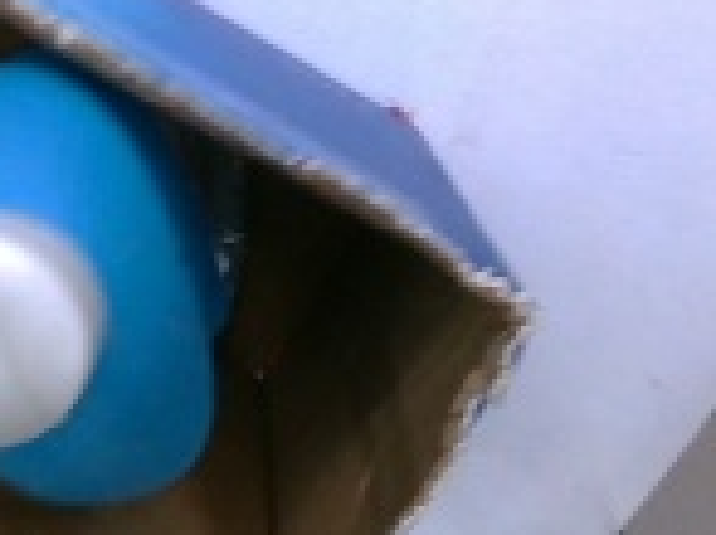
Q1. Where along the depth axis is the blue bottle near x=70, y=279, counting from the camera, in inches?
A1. 5.7 in.

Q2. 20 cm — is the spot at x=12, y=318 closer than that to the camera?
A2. yes

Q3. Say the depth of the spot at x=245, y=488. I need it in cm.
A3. The spot at x=245, y=488 sits about 26.8 cm away.

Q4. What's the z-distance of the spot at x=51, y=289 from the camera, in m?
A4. Around 0.140 m.

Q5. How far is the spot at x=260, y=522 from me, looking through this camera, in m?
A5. Depth: 0.256 m.

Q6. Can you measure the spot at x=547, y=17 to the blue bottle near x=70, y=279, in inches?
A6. approx 8.8 in

